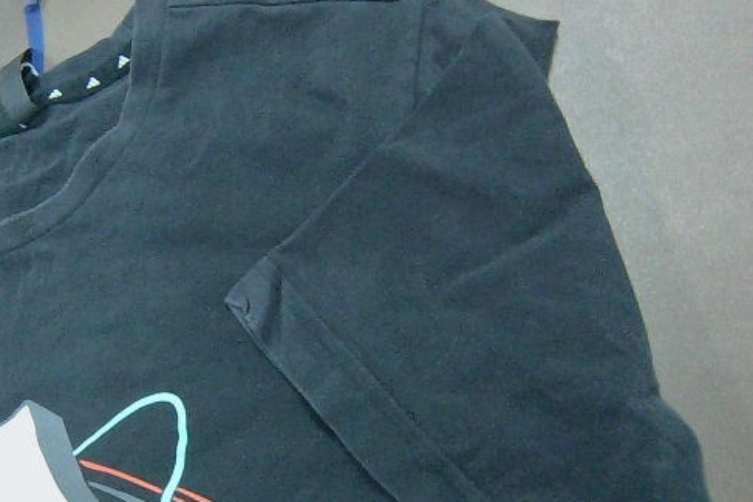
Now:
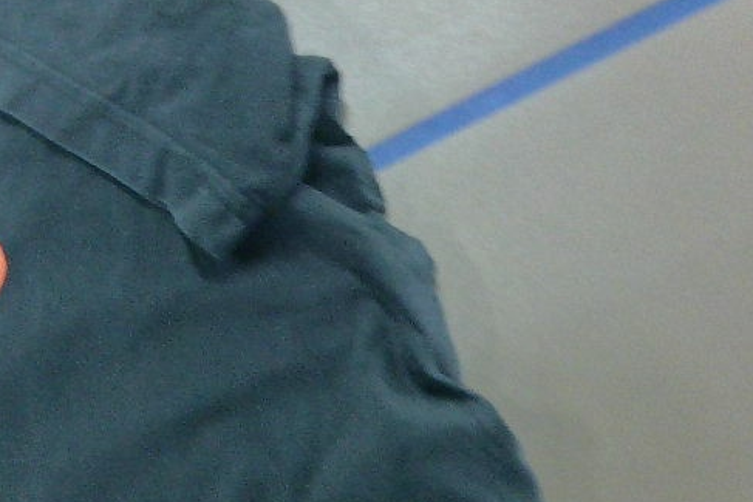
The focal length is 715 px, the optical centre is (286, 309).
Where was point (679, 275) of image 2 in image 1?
out of view
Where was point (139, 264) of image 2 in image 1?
out of view
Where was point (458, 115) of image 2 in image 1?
out of view
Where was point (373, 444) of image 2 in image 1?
out of view
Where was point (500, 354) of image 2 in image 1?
out of view
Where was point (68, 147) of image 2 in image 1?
[387, 488]
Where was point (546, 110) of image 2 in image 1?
out of view
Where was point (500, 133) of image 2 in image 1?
out of view
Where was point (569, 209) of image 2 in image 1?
out of view
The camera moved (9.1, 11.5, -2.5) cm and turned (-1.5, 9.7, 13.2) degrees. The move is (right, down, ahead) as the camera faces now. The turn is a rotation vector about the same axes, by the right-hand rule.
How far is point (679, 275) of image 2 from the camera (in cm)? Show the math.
In image 1: out of view, so can't triangulate
Depth by eye ≈ 22.5 cm
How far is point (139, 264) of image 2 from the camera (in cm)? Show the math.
In image 1: out of view, so can't triangulate
Depth by eye ≈ 26.9 cm
